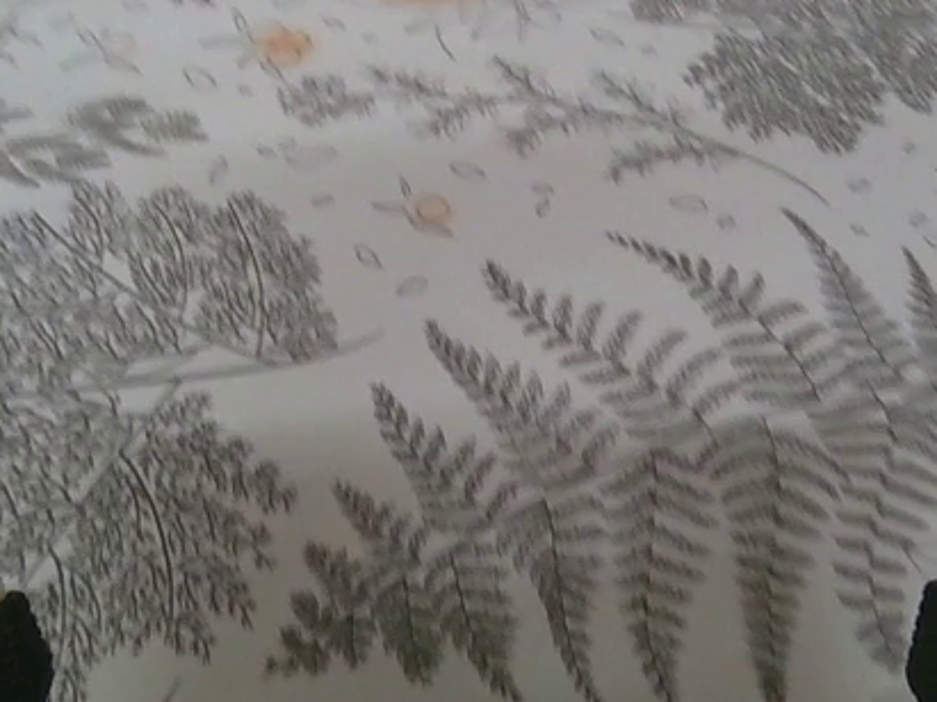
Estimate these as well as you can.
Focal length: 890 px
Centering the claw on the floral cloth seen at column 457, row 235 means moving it 0.3 cm left and 0.0 cm up.
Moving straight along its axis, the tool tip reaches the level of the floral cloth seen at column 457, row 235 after 11.3 cm.
